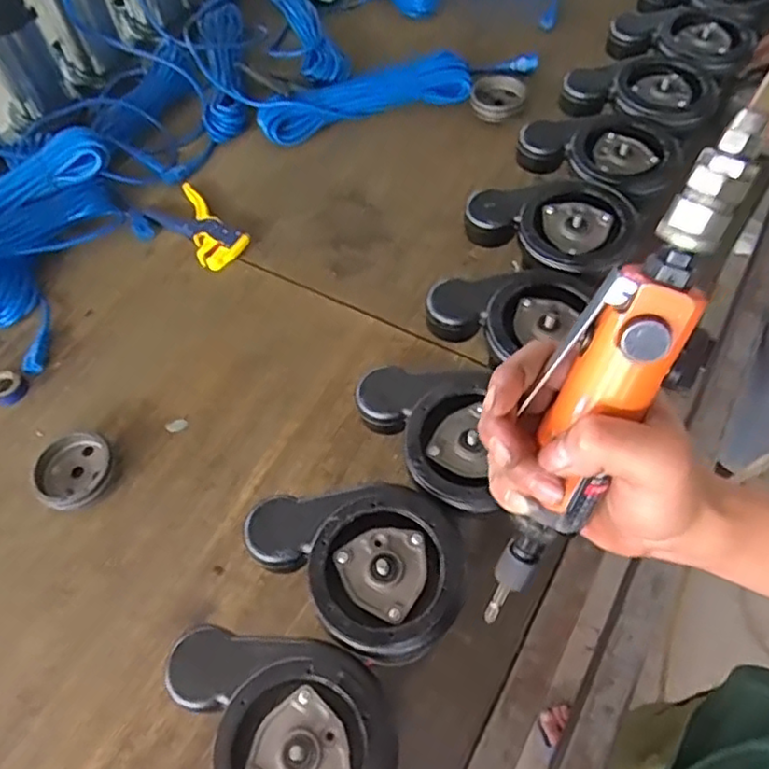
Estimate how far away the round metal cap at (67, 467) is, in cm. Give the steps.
Edges: (31, 472), (111, 471)
Physical size ≈ 9.0 cm
Size in the image = √((111 - 31)² + (472 - 471)²) = 80 px
Focal length ≈ 620 px
Depth = focal length × physical size / size in the image = 620 × 9.0 / 80 = 69.8 cm
